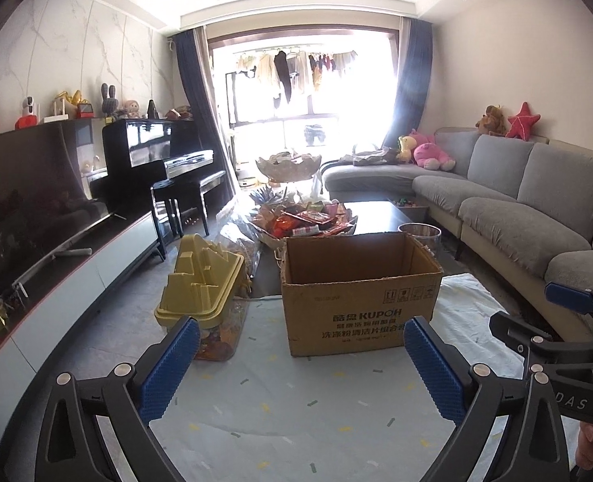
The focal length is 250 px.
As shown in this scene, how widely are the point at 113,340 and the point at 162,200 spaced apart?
4.543 ft

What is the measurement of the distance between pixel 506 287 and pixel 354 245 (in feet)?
3.930

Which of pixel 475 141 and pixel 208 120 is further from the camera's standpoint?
pixel 208 120

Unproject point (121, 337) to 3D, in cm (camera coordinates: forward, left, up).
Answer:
(94.9, 88.4, -47.5)

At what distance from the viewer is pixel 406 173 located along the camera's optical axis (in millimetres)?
1851

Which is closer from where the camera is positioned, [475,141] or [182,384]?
[182,384]

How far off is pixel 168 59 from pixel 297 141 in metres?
2.617

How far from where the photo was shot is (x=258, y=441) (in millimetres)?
239

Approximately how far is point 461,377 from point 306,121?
4.464 metres

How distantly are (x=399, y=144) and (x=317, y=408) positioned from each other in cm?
272.6

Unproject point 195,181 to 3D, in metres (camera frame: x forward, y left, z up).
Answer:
(1.976, 0.874, 0.517)

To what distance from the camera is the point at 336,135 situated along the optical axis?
13.274ft

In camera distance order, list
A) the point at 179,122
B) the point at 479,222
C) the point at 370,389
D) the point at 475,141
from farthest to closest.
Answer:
1. the point at 179,122
2. the point at 475,141
3. the point at 479,222
4. the point at 370,389

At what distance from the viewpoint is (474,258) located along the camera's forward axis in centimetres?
129.1

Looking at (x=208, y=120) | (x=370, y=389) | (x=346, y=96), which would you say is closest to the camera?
(x=370, y=389)

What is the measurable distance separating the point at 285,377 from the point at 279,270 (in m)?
0.338

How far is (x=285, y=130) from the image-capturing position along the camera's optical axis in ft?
13.293

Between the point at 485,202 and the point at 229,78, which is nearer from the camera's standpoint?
the point at 485,202

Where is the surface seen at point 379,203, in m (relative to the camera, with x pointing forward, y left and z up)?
(1.144, -0.400, 0.183)

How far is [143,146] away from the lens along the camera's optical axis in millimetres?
1574

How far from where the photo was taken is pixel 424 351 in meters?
0.085

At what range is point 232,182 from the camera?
2634 mm

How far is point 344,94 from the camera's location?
10.321ft
